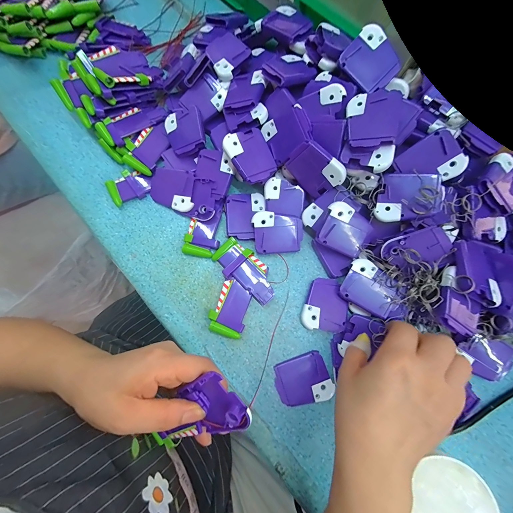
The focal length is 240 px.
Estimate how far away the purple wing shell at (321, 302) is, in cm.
29.4
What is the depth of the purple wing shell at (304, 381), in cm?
27.7
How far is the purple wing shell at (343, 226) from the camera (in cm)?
28.7
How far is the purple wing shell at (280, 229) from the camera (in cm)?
30.4
